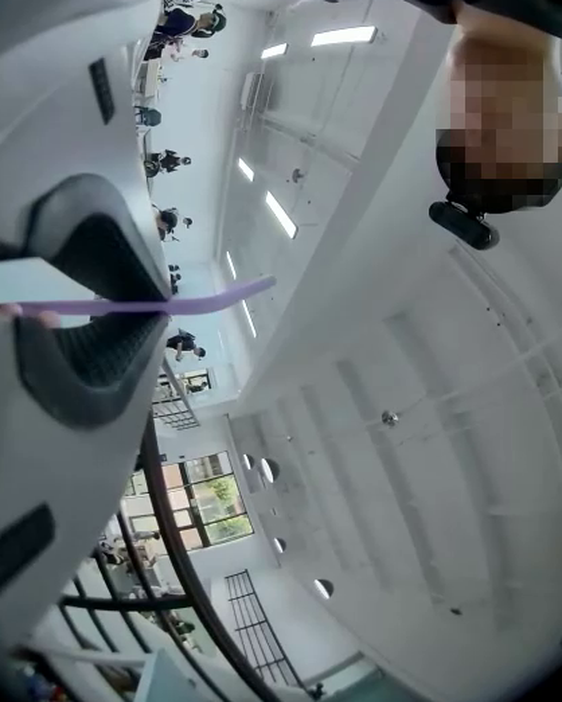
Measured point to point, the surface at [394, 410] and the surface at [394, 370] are 0.6m apart.
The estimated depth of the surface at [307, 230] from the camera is 3.4m.
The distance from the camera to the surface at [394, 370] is 2.6m.
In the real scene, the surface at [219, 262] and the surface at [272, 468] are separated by 6.2m, point to point.
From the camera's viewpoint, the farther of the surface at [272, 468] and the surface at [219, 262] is the surface at [219, 262].
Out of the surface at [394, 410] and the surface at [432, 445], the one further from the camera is the surface at [394, 410].
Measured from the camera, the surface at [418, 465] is 2.5m away.
